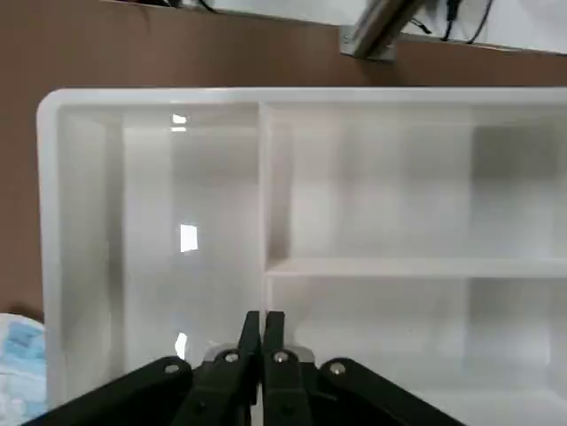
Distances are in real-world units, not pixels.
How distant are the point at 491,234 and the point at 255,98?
13.2 cm

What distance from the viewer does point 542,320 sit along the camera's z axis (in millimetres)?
170

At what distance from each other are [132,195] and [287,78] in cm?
34.3

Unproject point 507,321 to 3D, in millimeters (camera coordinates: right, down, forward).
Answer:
(112, 52, 172)

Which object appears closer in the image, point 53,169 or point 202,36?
point 53,169

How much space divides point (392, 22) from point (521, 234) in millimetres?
300

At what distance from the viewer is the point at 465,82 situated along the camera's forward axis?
1.596 ft

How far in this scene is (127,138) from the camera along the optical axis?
16.8 cm

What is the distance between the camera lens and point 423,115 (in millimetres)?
158

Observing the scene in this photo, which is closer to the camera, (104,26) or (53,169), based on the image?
(53,169)

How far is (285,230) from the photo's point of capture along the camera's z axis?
0.17 metres

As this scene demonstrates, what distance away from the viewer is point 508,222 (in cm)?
17.0

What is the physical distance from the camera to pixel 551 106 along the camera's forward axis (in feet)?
0.48

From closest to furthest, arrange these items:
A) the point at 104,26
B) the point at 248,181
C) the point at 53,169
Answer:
1. the point at 53,169
2. the point at 248,181
3. the point at 104,26

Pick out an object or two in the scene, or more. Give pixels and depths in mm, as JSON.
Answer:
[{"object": "tray", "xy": [292, 257], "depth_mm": 172}]

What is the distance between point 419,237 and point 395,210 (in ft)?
0.06

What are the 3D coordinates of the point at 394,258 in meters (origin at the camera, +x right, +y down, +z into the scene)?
(0.055, 0.020, 0.172)

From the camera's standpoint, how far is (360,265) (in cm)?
16.8
